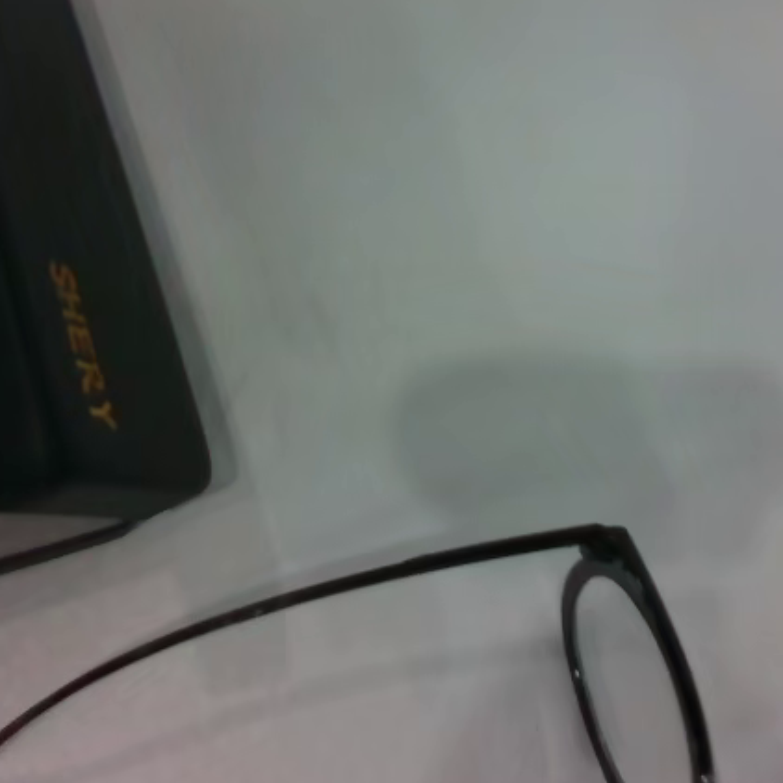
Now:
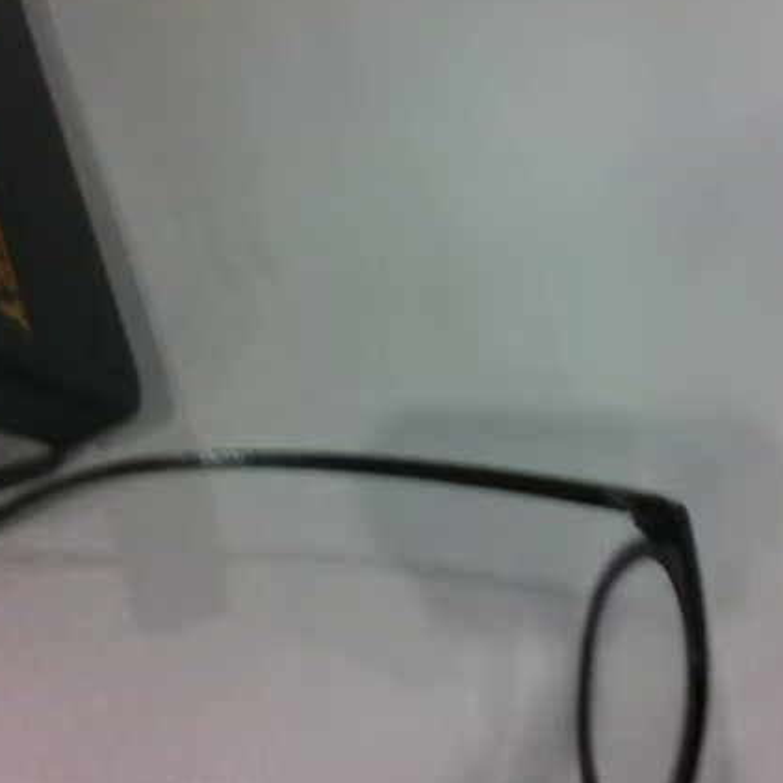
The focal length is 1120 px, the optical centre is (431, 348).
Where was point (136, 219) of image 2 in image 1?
[202, 286]
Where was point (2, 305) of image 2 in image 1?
[93, 410]
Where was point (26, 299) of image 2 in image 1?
[112, 398]
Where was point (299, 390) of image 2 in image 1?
[356, 451]
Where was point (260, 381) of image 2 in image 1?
[319, 443]
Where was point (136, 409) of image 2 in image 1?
[207, 482]
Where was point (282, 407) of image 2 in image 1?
[340, 468]
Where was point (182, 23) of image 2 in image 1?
[245, 89]
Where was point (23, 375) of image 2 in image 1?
[111, 475]
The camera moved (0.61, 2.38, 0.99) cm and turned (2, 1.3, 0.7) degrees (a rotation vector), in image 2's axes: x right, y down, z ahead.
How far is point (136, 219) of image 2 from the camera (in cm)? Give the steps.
Match in image 1: (202, 286)
Lens distortion: small
With the camera's turn undone = (202, 286) rotated by (-2, -1.3, -0.7) degrees = (175, 328)
Parallax in y = 328 - 219 = 109 px
Pixels from centre = 328 - 348 = -20 px
Depth = (focal length × move down - pixels from centre × move ahead) / parallax = (1120 × 2.38 - (-20) × 0.99) / 109 = (2665.6 - (-19.8)) / 109 = 2685.4 / 109 = 24.6 cm
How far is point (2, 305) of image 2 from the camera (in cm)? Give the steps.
Match in image 1: (93, 410)
Lens distortion: small
With the camera's turn undone = (93, 410) rotated by (-2, -1.3, -0.7) degrees = (65, 454)
Parallax in y = 454 - 305 = 149 px
Pixels from centre = 454 - 348 = 106 px
Depth = (focal length × move down - pixels from centre × move ahead) / parallax = (1120 × 2.38 - 106 × 0.99) / 149 = (2665.6 - 104.94) / 149 = 2560.66 / 149 = 17.2 cm
